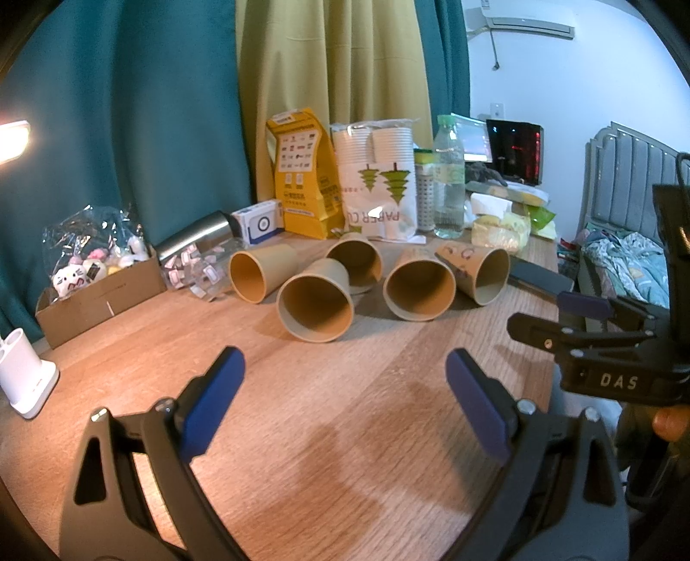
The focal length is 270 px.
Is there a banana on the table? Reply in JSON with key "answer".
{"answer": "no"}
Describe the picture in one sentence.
Gripper jaws reach over a wooden table where several brown paper cups lie on their sides in front of packages, a bottle and curtains.
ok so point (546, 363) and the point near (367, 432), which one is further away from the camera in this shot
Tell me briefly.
Point (546, 363) sits farther back.
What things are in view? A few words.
Paper cups, table, bottle, bags, box of toys, curtains, bed, grippers
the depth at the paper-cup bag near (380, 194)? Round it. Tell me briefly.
Roughly 44 cm from the viewpoint.
